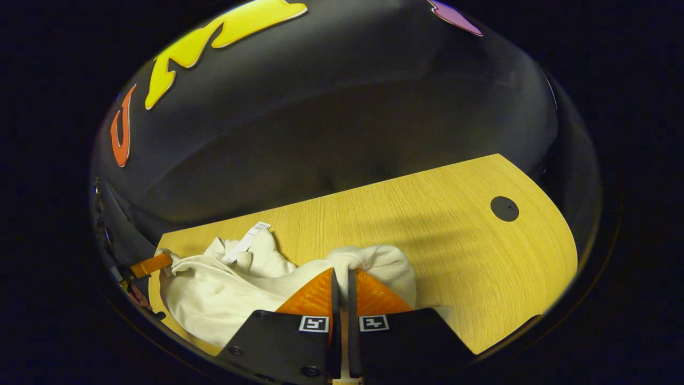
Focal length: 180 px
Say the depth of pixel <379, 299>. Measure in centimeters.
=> Roughly 8.9 centimeters from the viewpoint.
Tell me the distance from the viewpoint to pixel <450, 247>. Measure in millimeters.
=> Depth: 161 millimeters.
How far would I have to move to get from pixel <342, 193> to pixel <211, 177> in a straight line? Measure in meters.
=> Straight line: 0.264 meters.
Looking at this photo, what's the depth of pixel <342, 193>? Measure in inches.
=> I'd say 11.5 inches.
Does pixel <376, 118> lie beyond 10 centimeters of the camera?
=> Yes.
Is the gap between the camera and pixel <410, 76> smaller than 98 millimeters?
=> No.
